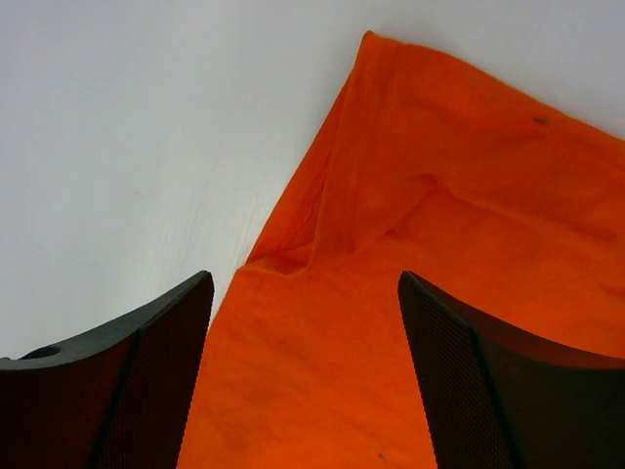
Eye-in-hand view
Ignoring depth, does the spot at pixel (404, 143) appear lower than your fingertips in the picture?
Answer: no
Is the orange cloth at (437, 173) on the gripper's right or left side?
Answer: right
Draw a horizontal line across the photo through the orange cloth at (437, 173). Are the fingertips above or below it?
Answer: below
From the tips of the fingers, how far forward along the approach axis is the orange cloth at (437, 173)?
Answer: ~8.7 centimetres
